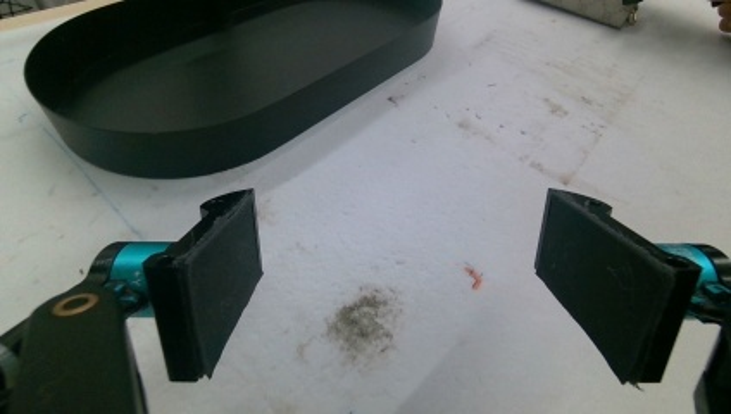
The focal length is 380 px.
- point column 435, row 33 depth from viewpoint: 0.325 m
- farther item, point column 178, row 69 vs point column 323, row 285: Point column 178, row 69
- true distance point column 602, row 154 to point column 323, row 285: 0.195 m
